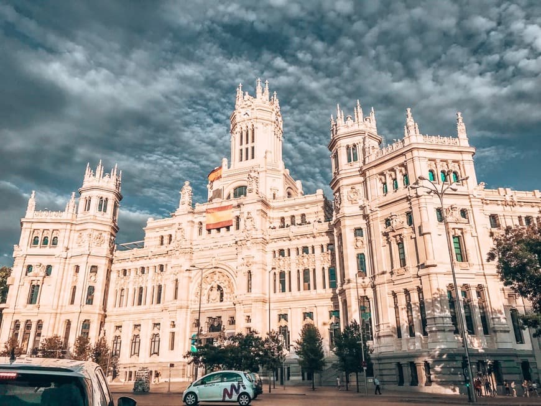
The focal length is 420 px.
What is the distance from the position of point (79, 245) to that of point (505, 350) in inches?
2519

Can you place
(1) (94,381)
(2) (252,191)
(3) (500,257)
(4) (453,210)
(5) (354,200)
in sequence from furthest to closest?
(2) (252,191), (5) (354,200), (4) (453,210), (3) (500,257), (1) (94,381)

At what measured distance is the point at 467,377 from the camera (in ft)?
95.7

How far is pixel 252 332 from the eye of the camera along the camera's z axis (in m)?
48.9

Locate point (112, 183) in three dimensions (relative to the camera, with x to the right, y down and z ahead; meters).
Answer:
(-28.63, -3.61, 76.94)

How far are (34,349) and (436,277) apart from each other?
5939 centimetres

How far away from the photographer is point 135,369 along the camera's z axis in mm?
64750

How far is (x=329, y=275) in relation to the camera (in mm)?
59188

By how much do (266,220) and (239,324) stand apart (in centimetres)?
1653

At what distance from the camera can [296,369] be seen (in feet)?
183

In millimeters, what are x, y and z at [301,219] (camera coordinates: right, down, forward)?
(4850, 2547, 66750)

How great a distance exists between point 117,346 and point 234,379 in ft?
170

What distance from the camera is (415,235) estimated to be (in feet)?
151

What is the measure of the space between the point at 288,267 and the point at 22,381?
5821cm

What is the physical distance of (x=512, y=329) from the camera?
42.8 metres

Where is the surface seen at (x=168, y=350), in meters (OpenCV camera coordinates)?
(-15.24, 22.18, 63.50)

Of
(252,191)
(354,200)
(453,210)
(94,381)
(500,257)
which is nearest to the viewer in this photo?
(94,381)

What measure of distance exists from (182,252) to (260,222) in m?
14.0

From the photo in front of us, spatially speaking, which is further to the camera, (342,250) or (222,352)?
(342,250)

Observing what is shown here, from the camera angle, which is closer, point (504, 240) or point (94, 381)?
point (94, 381)

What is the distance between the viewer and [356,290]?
50281mm

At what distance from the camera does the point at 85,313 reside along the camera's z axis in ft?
224

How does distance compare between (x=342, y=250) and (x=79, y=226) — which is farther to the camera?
(x=79, y=226)
